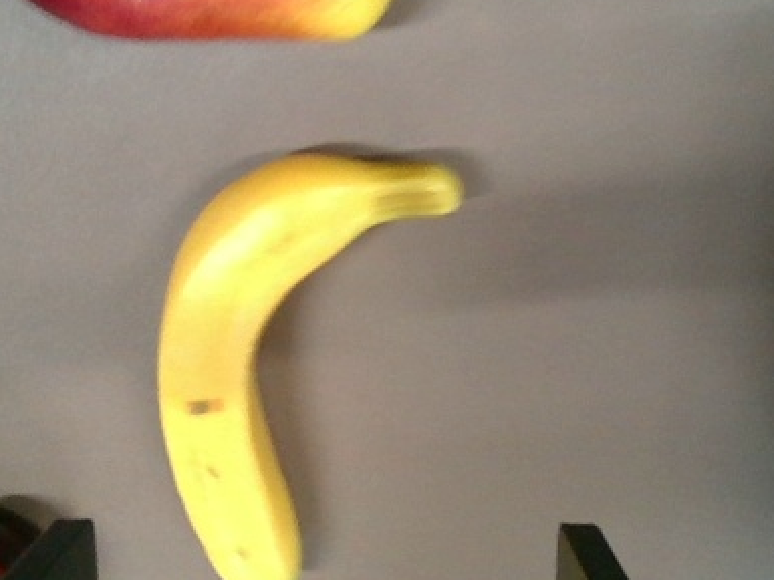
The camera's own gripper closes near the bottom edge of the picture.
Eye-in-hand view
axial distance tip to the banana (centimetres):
8.1
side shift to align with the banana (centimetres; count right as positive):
-1.9
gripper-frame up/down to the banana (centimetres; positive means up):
7.0
